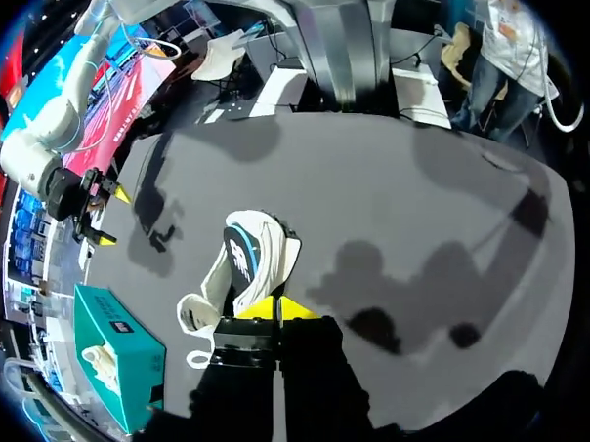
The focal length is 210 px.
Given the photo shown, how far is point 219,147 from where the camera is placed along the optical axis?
474 mm

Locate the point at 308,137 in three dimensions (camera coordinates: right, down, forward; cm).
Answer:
(2.8, -17.5, 40.6)

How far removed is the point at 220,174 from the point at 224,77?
5.053 ft

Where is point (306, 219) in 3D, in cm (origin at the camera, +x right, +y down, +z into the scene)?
(1.9, -0.3, 35.2)

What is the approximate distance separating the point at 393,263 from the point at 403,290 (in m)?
0.045

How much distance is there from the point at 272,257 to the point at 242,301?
0.234ft

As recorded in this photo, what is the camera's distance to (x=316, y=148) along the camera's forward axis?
15.38 inches

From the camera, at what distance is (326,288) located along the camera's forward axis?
306 mm

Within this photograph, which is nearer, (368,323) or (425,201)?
(368,323)

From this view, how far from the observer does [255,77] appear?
1791 mm

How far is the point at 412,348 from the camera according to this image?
0.775 ft

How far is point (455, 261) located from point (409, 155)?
206 mm

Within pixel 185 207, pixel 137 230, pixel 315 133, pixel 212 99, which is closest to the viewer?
pixel 315 133

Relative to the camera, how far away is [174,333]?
1.154ft

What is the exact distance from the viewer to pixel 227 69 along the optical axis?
137.1 cm

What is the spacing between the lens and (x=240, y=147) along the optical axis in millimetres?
451

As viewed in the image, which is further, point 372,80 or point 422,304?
point 372,80

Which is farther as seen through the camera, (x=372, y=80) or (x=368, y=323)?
(x=372, y=80)

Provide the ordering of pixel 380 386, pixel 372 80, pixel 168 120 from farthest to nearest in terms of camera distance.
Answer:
1. pixel 168 120
2. pixel 372 80
3. pixel 380 386

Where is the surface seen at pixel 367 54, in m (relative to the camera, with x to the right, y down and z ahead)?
(0.240, -0.535, 0.471)

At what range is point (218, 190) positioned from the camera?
42.9 cm

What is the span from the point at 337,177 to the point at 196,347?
436mm

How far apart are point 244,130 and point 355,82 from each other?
0.425m
